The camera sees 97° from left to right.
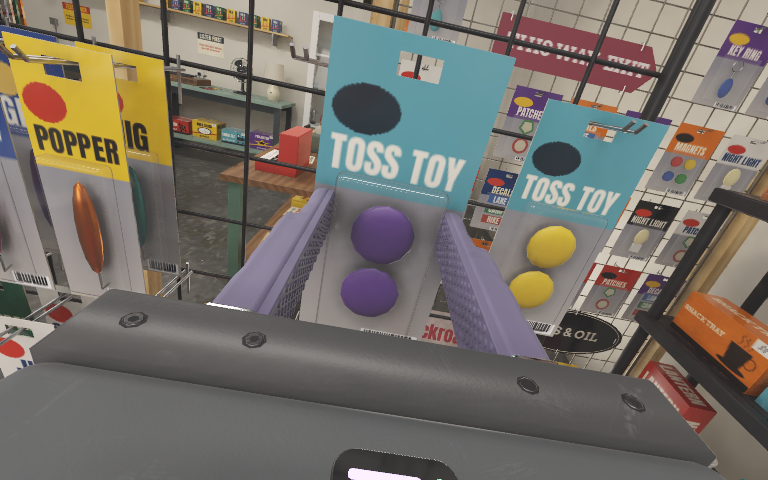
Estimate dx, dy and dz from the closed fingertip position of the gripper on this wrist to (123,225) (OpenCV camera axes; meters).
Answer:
(-0.194, 0.002, 0.046)

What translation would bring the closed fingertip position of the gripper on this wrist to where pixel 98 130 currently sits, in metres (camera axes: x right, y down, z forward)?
(-0.186, -0.059, 0.015)

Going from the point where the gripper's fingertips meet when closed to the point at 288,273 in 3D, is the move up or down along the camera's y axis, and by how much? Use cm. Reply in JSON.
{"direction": "down", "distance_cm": 2.4}

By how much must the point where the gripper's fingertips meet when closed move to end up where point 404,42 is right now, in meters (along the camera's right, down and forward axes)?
(0.009, -0.083, -0.042)

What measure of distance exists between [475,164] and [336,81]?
8.6 cm

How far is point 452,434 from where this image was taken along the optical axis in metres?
0.059

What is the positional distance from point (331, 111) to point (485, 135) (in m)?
0.083

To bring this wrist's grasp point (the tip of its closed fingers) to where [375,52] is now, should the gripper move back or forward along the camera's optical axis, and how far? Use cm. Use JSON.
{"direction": "back", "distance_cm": 4.0}

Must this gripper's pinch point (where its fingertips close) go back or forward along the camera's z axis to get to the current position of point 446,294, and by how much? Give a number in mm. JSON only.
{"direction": "back", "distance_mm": 47}

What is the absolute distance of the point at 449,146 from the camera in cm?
18.8

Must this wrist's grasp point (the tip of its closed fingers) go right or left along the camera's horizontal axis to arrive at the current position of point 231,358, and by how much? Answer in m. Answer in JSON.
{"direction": "left", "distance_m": 0.030}

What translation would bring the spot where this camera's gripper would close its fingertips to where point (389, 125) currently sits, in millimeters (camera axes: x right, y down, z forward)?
(2, -49, -24)

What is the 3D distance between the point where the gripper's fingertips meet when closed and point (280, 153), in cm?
173.4

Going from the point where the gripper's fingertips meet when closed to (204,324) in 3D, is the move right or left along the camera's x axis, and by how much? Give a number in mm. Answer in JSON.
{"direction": "left", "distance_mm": 38}

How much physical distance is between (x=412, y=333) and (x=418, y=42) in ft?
0.604

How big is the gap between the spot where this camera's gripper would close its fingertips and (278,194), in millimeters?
3851

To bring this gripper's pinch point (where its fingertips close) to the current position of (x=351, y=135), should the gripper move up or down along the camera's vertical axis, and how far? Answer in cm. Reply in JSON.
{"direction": "up", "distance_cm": 4.4}

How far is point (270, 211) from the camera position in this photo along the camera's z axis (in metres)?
3.374

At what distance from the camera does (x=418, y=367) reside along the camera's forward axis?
72mm

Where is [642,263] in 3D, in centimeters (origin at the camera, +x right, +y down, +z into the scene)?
(133.5, 12.1, 177.0)
